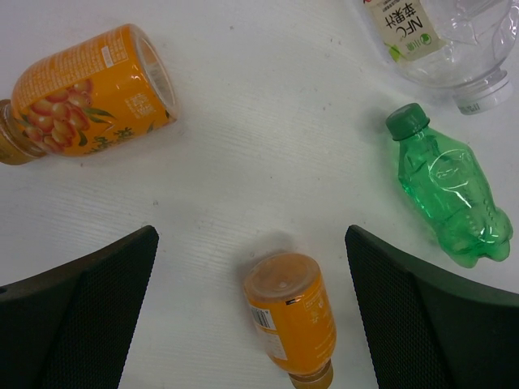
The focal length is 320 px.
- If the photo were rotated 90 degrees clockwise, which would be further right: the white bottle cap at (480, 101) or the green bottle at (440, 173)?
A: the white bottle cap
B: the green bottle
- A
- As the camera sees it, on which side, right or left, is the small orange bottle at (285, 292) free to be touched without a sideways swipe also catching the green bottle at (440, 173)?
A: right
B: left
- B
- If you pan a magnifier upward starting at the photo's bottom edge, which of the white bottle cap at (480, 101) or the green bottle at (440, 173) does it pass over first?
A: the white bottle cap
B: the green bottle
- B
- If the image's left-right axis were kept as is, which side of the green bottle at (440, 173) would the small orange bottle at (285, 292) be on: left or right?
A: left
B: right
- A
